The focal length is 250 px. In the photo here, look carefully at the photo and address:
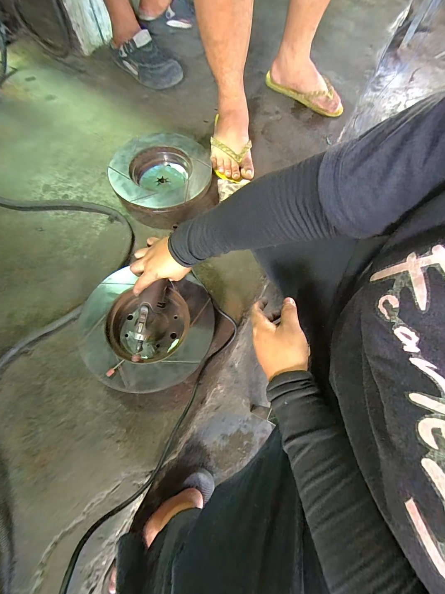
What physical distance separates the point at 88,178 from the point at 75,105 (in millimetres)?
329

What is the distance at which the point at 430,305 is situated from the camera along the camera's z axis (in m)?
0.153

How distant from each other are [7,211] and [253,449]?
0.865 m

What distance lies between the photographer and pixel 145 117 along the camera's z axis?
814mm

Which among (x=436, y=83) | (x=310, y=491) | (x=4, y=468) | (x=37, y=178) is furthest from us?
(x=436, y=83)

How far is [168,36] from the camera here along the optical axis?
3.217ft

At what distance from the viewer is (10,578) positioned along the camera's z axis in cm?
38.2

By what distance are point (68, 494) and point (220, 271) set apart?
1.629ft

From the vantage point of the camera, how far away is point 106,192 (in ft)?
2.174

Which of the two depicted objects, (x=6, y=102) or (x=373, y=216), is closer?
(x=373, y=216)

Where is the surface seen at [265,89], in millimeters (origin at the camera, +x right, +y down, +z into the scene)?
(148, -710, 856)

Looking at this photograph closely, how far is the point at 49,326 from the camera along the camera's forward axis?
0.524 meters

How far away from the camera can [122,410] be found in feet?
1.554

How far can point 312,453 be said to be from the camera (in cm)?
23.8

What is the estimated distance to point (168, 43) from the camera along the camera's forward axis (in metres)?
1.000

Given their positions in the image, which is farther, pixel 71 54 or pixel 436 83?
pixel 436 83

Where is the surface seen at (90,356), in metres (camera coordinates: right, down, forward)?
(-0.243, 0.109, 0.466)

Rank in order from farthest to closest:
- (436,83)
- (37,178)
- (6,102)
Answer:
(436,83) > (6,102) > (37,178)

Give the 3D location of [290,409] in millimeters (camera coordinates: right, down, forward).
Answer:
(71, 117, 263)

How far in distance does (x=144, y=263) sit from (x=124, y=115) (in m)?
0.663

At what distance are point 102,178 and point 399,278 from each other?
2.447ft

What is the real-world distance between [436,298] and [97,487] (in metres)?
0.543

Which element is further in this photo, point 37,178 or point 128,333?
point 37,178
